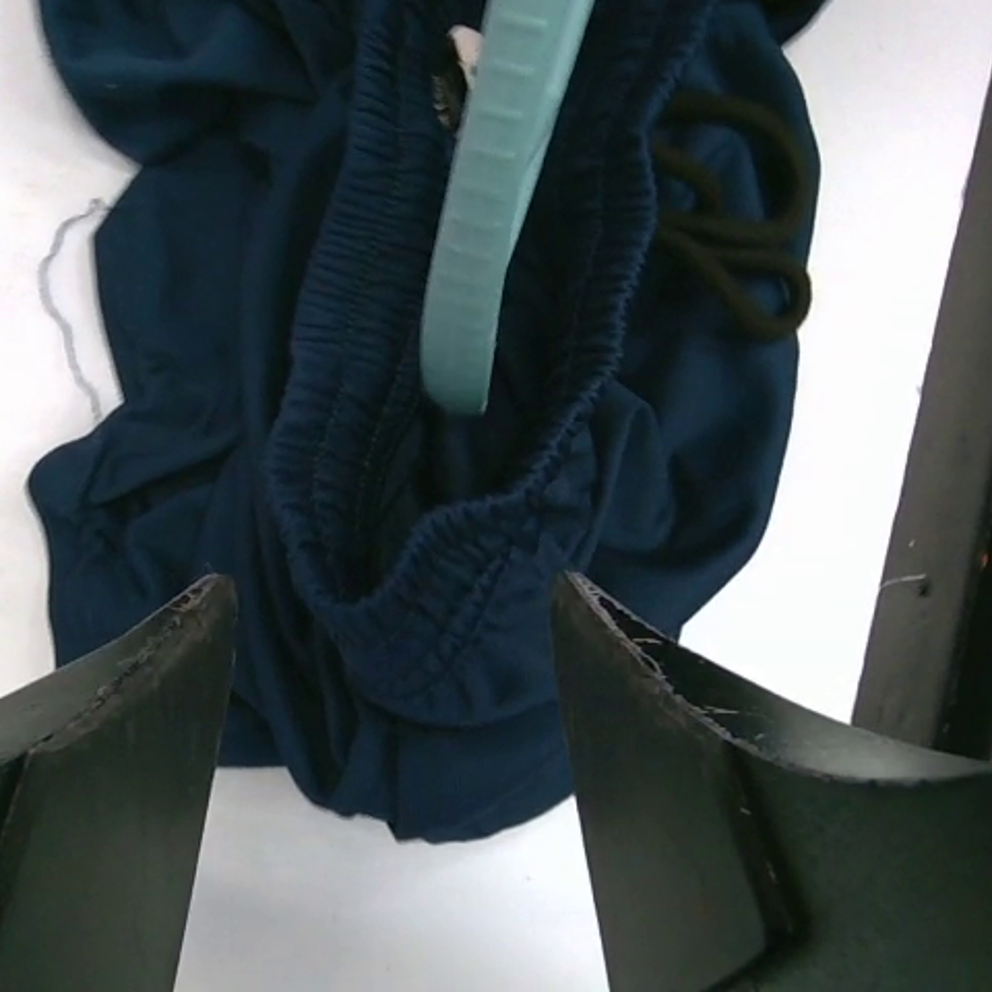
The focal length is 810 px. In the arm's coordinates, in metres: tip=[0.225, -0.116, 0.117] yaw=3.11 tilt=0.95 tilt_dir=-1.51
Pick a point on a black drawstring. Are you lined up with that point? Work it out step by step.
Black drawstring: pixel (722, 246)
Where the gripper would land if lowered vertically: (406, 592)
Gap right in the image ≈ 0.082 m
Gap up in the image ≈ 0.094 m
Image right, in the arm's axes = (cos(yaw), sin(yaw)) = (cos(3.11), sin(3.11)) = (-1.000, 0.032)
Image up, in the arm's axes = (-sin(yaw), cos(yaw)) = (-0.032, -1.000)
Move = gap right × image right + gap up × image up = 0.082 × (-1.000, 0.032) + 0.094 × (-0.032, -1.000) = (-0.085, -0.091) m
Target = tip + move = (0.225, -0.116) + (-0.085, -0.091) = (0.140, -0.207) m
Length of the move = √((-0.085)² + (-0.091)²) = 0.125 m
Lined up (within 0.02 m)? 0.125 ≥ 0.02, so no
